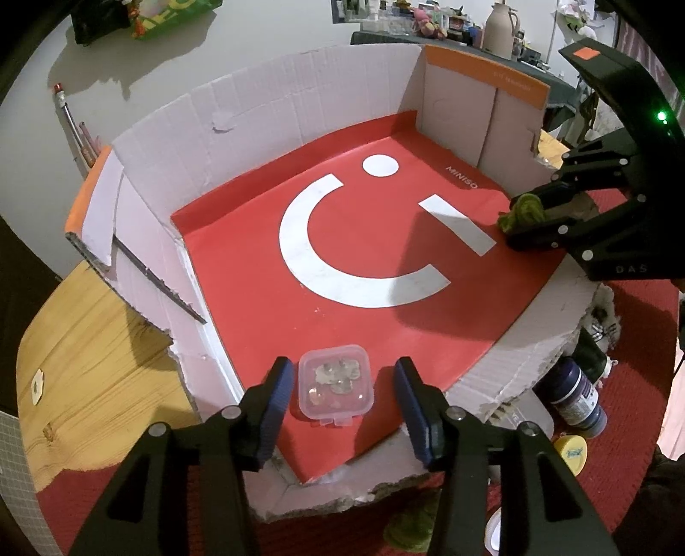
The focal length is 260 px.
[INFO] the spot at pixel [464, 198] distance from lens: 18.5 centimetres
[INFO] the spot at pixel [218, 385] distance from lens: 13.2 centimetres
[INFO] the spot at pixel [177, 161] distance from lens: 15.0 centimetres
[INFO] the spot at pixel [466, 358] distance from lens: 13.1 centimetres
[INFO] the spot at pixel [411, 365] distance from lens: 11.0 centimetres
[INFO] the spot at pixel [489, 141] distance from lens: 17.0 centimetres
